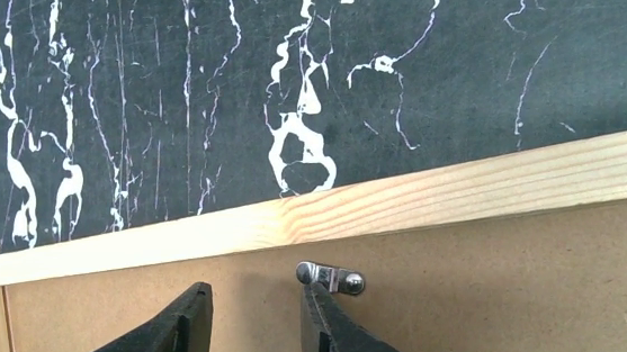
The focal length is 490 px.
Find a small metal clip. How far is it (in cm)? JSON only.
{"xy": [342, 281], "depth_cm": 14.8}
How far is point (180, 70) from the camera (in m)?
0.193
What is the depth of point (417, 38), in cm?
14.3
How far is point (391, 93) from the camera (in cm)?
14.8
